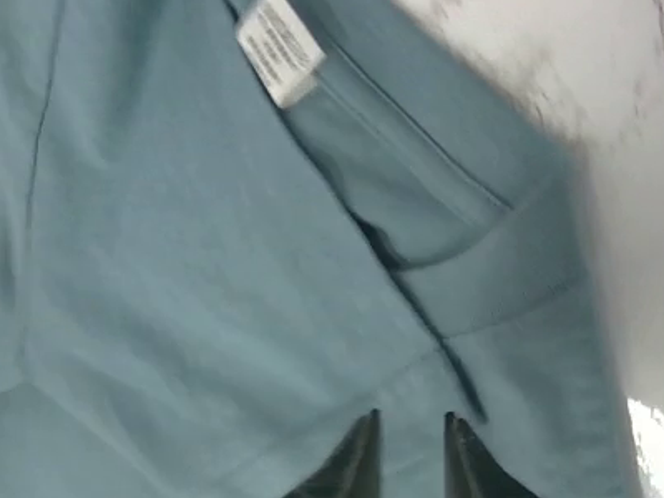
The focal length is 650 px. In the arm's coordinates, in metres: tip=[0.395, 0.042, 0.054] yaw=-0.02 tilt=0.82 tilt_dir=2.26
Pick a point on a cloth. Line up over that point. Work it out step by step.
Cloth: pixel (166, 276)
Spot straight below the gripper: (499, 379)
Gap right in the image ~ -0.138 m
Gap up in the image ~ 0.017 m
Image right, in the arm's axes = (cos(yaw), sin(yaw)) = (cos(-0.02), sin(-0.02)) = (1.000, -0.020)
Image up, in the arm's axes = (-sin(yaw), cos(yaw)) = (0.020, 1.000)
Move = gap right * image right + gap up * image up = -0.138 * (1.000, -0.020) + 0.017 * (0.020, 1.000) = (-0.138, 0.020) m
Target = tip + move = (0.395, 0.042) + (-0.138, 0.020) = (0.257, 0.062) m
Length of the move = sqrt((-0.138)**2 + 0.020**2) = 0.139 m
Lined up already (within 0.02 m)? 0.139 >= 0.02, so no
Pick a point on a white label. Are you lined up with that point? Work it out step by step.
White label: pixel (278, 43)
Spot straight below the gripper: (499, 379)
Gap right in the image ~ -0.064 m
Gap up in the image ~ 0.091 m
Image right, in the arm's axes = (cos(yaw), sin(yaw)) = (cos(-0.02), sin(-0.02)) = (1.000, -0.020)
Image up, in the arm's axes = (-sin(yaw), cos(yaw)) = (0.020, 1.000)
Move = gap right * image right + gap up * image up = -0.064 * (1.000, -0.020) + 0.091 * (0.020, 1.000) = (-0.062, 0.092) m
Target = tip + move = (0.395, 0.042) + (-0.062, 0.092) = (0.333, 0.134) m
Length of the move = sqrt((-0.062)**2 + 0.092**2) = 0.111 m
Lined up (within 0.02 m)? 0.111 >= 0.02, so no
